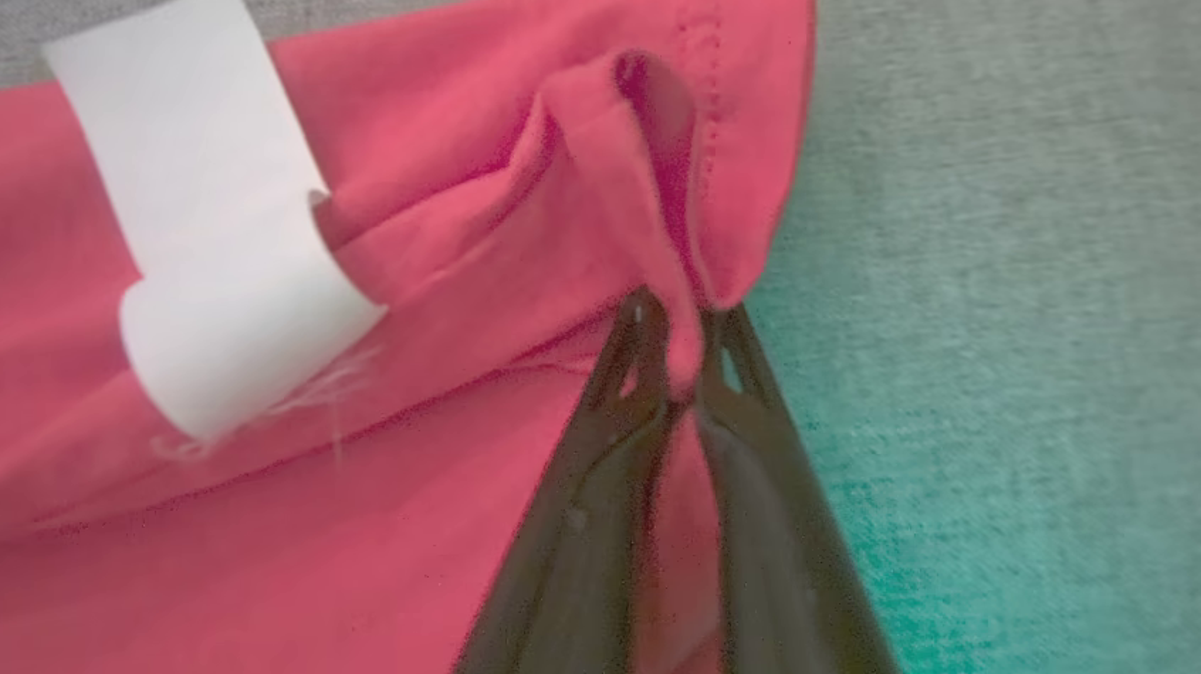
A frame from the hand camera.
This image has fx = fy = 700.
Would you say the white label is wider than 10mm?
Yes

